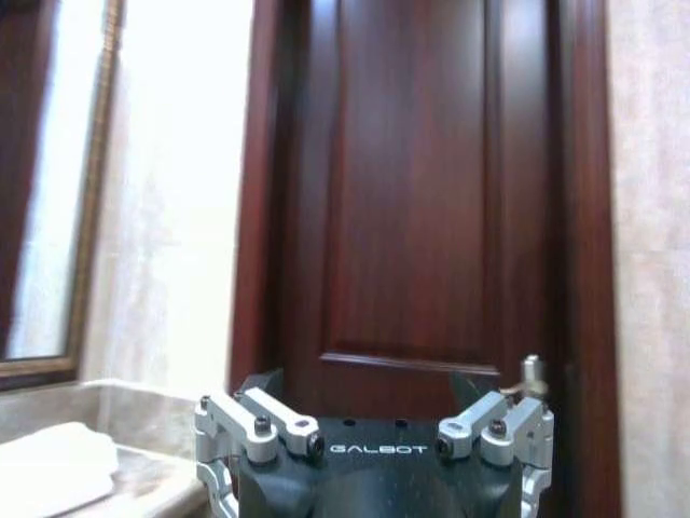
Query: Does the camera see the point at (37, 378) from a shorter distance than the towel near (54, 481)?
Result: no
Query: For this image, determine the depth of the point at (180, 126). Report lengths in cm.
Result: Approximately 95.5 cm.
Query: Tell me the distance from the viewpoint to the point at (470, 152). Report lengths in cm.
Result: Close to 84.9 cm.
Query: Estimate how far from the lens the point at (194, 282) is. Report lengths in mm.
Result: Approximately 886 mm.
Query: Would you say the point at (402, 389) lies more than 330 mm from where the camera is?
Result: yes
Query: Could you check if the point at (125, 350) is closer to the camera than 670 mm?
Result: no
